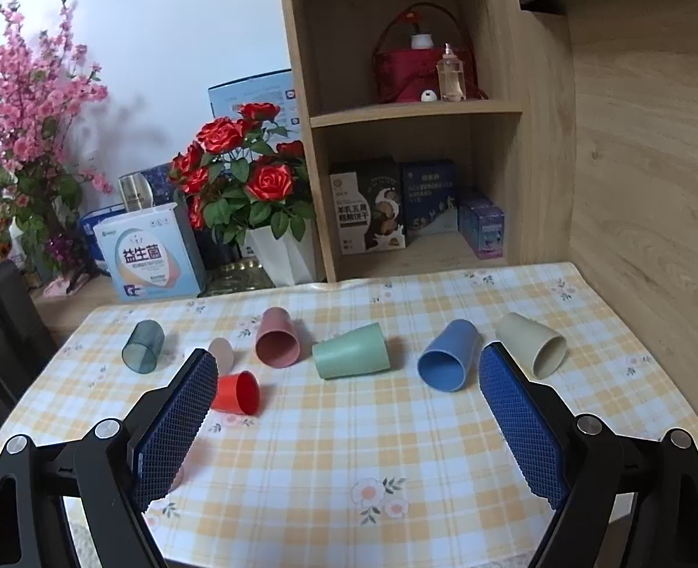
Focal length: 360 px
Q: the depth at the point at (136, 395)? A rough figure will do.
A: 52 cm
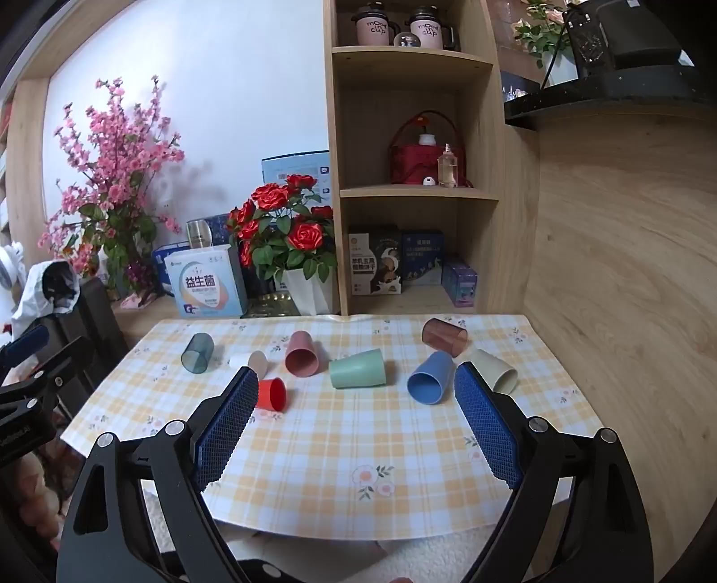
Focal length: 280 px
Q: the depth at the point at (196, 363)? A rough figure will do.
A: 56 cm
